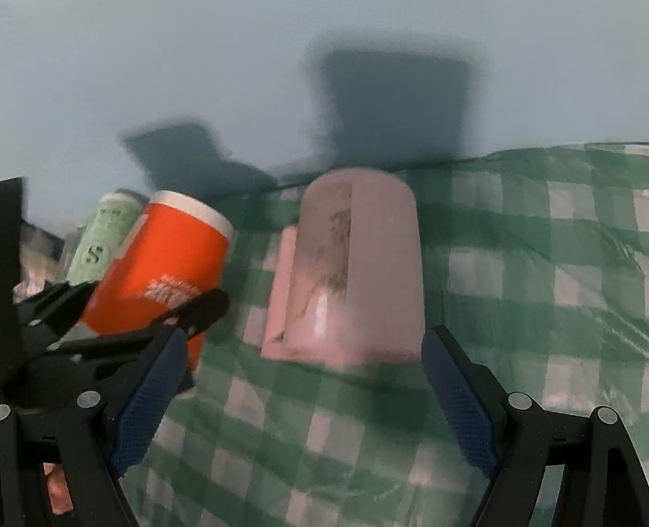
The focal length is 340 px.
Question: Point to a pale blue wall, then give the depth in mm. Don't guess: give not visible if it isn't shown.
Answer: (263, 20), 135 mm

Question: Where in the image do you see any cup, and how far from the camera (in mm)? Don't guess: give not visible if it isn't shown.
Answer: (163, 275), 161 mm

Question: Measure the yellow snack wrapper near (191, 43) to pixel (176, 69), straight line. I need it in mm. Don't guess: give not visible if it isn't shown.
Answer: not visible

